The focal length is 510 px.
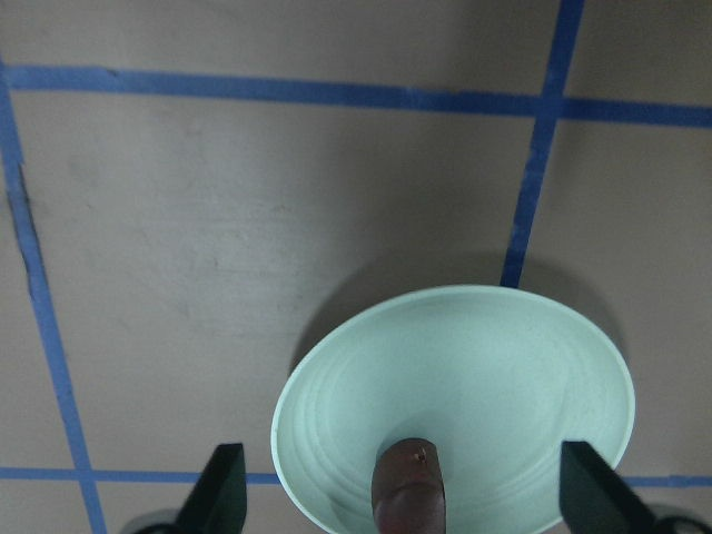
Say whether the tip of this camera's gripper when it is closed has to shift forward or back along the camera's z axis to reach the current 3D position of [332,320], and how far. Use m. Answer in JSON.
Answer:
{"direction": "forward", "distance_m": 0.115}

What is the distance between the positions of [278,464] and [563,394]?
168mm

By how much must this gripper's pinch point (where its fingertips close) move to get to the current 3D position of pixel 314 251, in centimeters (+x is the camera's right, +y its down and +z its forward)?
(-3.5, -6.5, 9.6)

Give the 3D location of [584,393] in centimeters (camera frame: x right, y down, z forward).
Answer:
(12.8, 7.3, 29.4)

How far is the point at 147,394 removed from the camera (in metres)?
0.293

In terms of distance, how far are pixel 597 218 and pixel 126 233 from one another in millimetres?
231

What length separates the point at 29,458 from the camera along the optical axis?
31.3 centimetres

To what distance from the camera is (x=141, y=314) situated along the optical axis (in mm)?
269

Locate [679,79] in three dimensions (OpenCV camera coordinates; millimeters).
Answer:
(140, -82, 226)

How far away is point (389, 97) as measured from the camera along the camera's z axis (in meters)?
0.225

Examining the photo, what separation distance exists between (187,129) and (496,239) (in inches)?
6.11

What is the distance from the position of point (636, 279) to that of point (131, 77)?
0.263m

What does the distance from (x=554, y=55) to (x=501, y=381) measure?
0.569 feet

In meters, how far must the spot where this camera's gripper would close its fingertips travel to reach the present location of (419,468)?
0.136

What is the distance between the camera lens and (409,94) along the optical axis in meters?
0.225

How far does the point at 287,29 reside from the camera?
0.212 m

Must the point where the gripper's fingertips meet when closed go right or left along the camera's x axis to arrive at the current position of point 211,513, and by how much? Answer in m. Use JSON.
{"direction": "left", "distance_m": 0.045}

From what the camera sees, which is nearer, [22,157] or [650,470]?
[22,157]

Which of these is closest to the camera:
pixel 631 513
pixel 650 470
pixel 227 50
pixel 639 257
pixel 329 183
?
pixel 631 513

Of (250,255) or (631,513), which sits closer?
(631,513)

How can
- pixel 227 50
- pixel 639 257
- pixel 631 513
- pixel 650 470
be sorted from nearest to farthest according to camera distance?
1. pixel 631 513
2. pixel 227 50
3. pixel 639 257
4. pixel 650 470

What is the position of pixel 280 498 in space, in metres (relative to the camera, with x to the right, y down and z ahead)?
(-0.052, 0.153, 0.337)

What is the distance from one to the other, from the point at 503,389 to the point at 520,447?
49 millimetres

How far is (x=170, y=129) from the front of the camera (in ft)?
0.747

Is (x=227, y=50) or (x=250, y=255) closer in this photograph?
(x=227, y=50)

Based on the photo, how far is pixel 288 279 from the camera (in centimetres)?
26.3

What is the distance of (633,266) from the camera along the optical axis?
26.8 cm
